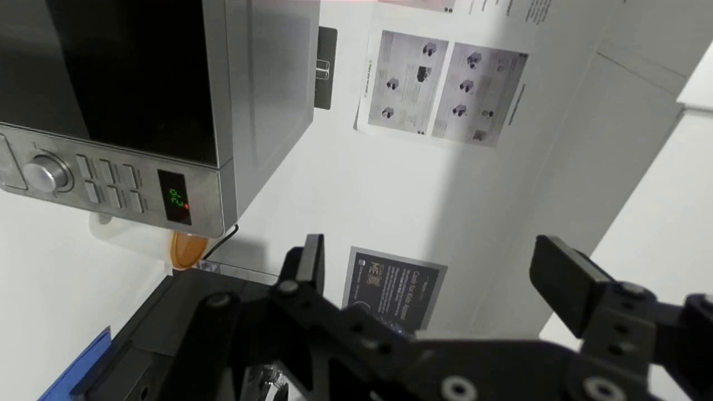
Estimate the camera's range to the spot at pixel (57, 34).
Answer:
0.293 m
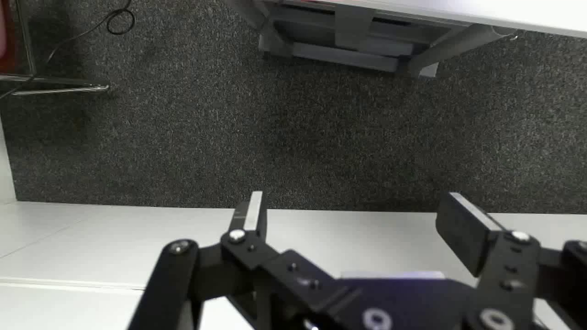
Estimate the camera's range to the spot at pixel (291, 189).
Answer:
1.001 m
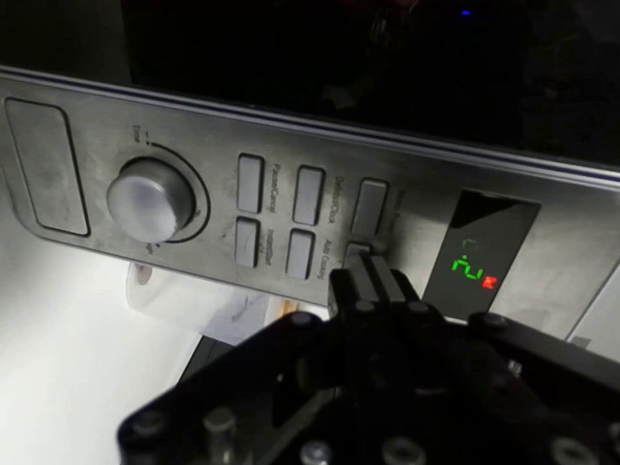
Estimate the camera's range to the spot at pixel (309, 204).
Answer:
0.167 m
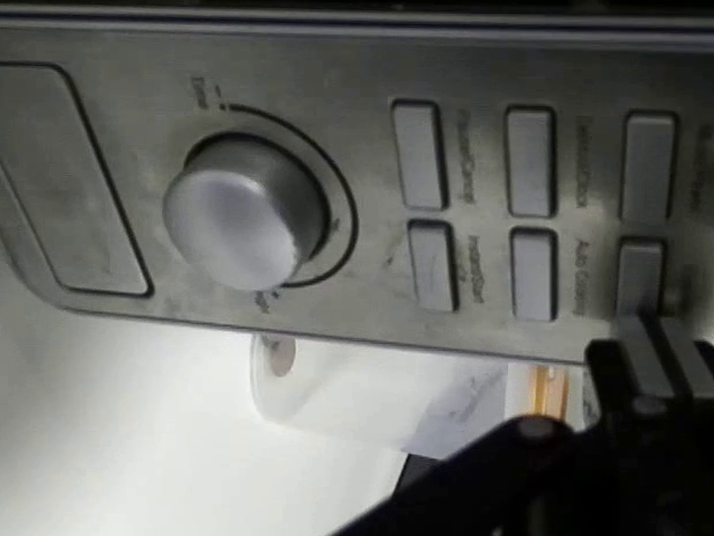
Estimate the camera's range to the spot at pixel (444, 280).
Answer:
0.175 m
